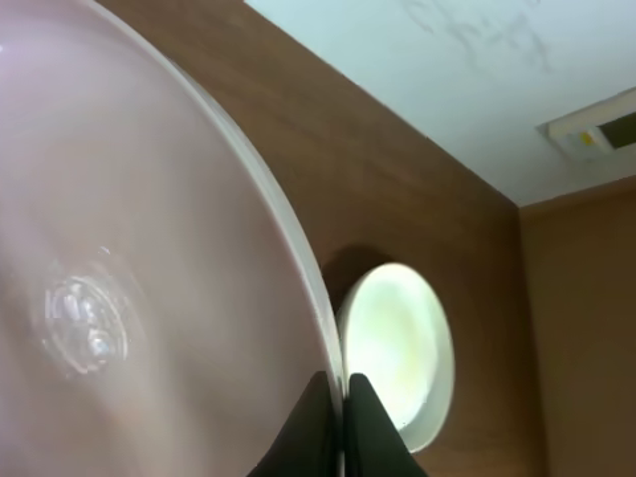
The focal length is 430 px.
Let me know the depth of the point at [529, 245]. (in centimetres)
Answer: It's roughly 76.8 centimetres from the lens.
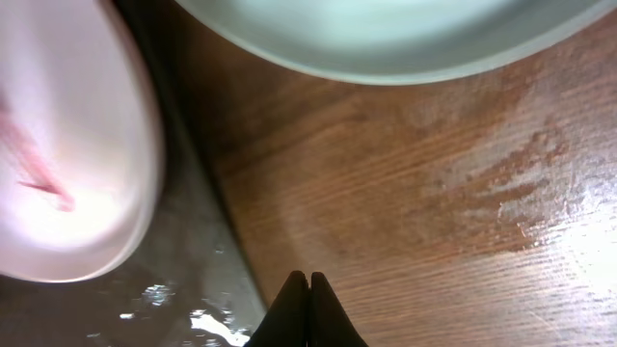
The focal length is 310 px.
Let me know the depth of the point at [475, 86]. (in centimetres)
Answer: It's roughly 11.4 centimetres from the lens.
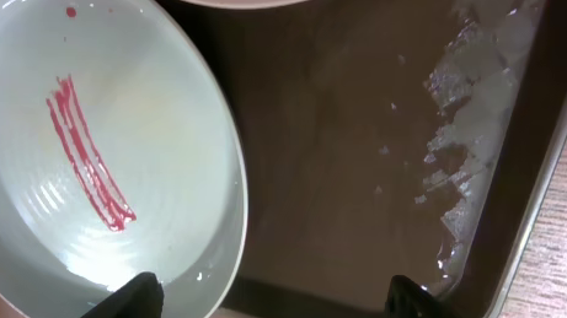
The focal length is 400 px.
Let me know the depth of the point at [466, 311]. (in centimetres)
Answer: It's roughly 16.9 centimetres from the lens.
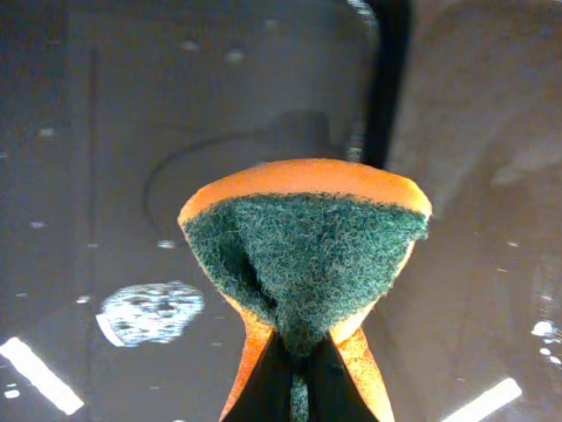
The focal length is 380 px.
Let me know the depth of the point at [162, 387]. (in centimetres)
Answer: It's roughly 19.3 centimetres from the lens.
